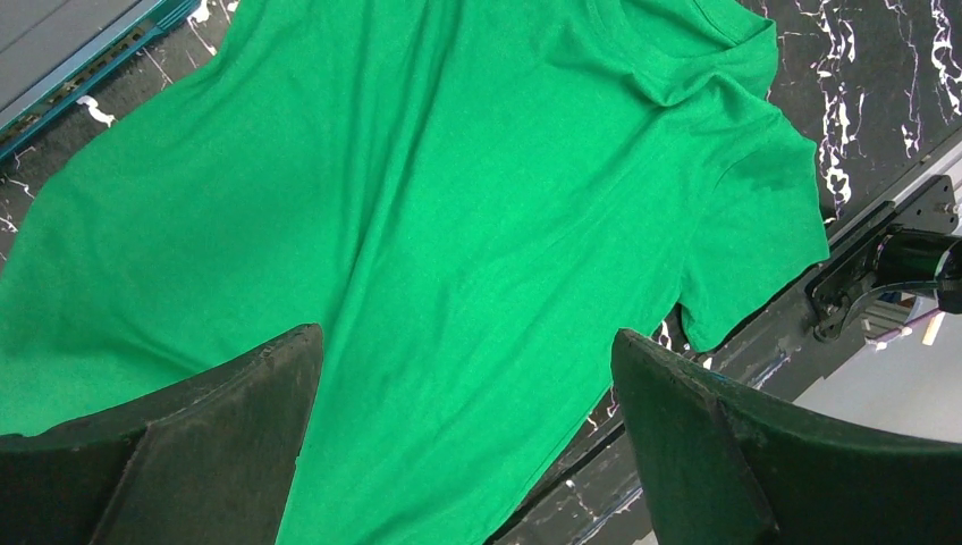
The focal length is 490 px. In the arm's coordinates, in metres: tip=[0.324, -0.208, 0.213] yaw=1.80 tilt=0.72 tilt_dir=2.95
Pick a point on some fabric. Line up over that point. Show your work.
Fabric: at (455, 178)
Spot straight below the gripper: (374, 244)
Gap right in the picture ≈ 0.058 m
Gap up in the picture ≈ 0.040 m
Picture right, in the arm's axes = (cos(yaw), sin(yaw)) = (cos(1.80), sin(1.80)) = (-0.227, 0.974)
Picture up, in the arm's axes = (-sin(yaw), cos(yaw)) = (-0.974, -0.227)
Move = gap right × picture right + gap up × picture up = 0.058 × (-0.227, 0.974) + 0.040 × (-0.974, -0.227) = (-0.052, 0.047) m
New position = tip + move = (0.324, -0.208) + (-0.052, 0.047) = (0.272, -0.161) m
Length of the move = √((-0.052)² + 0.047²) = 0.070 m
Lined up already (within 0.02 m)? 0.070 ≥ 0.02, so no
